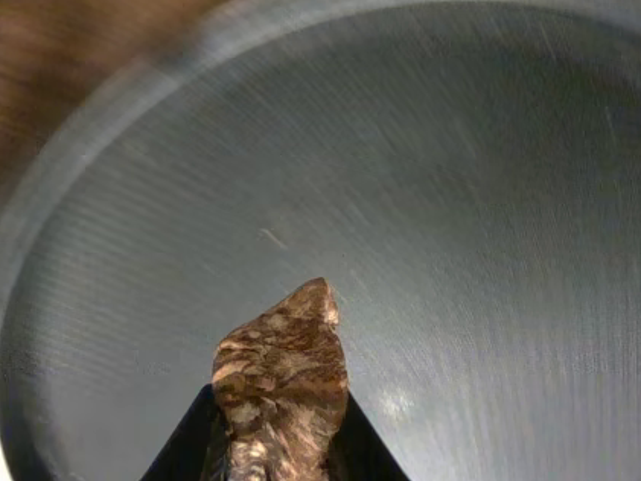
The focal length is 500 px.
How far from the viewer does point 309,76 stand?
0.563 ft

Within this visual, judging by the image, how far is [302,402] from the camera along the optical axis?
0.081 m

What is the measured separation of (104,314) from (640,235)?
8.76 inches

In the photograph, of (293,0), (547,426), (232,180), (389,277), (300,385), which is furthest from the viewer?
(547,426)

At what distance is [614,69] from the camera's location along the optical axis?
0.184 metres

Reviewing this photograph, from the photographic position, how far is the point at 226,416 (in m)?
0.084

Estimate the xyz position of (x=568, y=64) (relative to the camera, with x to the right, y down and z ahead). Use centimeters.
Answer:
(8.8, -6.3, 18.2)

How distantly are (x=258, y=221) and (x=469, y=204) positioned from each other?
83 mm

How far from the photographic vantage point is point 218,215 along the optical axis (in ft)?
0.613

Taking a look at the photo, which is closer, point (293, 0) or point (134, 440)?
point (293, 0)

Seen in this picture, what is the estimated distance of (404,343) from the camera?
0.220m

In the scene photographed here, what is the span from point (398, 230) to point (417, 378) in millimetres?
74

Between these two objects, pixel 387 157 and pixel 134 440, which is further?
pixel 134 440

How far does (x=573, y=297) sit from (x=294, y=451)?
0.586 ft

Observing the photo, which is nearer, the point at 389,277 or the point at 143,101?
the point at 143,101

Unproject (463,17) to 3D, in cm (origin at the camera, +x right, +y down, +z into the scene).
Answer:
(4.8, -7.6, 17.0)

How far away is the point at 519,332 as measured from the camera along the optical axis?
225 mm

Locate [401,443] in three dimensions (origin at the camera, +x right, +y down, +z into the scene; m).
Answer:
(0.038, 0.098, 0.242)

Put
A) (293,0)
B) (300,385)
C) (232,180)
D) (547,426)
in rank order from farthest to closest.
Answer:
(547,426) > (232,180) > (293,0) > (300,385)

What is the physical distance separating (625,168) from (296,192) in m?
0.128

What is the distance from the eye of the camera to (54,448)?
0.707ft

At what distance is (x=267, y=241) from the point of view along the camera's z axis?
0.635 ft

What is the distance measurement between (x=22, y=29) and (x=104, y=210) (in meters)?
0.067
